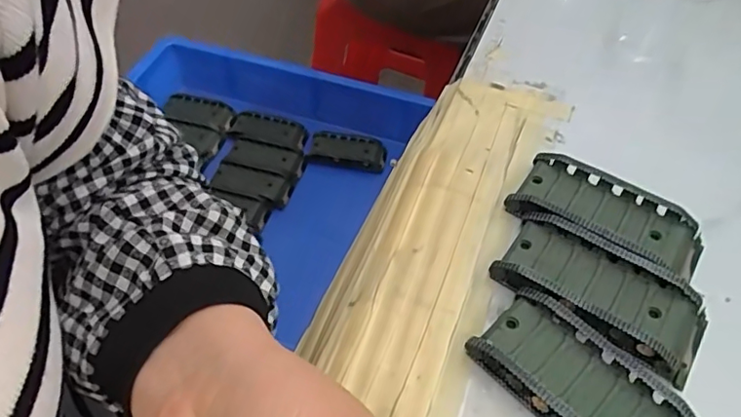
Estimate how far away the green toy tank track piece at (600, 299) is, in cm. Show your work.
Endpoints: (516, 238), (699, 346)
Real span ≈ 10.3 cm
Span in pixels = √((699 − 516)² + (346 − 238)²) = 212 px
Focal length ≈ 560 px
Depth = focal length × real span / span in pixels = 560 × 10.3 / 212 = 27.2 cm
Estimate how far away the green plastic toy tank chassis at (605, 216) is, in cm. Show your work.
Endpoints: (524, 179), (703, 249)
Real span ≈ 10.2 cm
Span in pixels = √((703 − 524)² + (249 − 179)²) = 192 px
Depth = focal length × real span / span in pixels = 560 × 10.2 / 192 = 29.8 cm
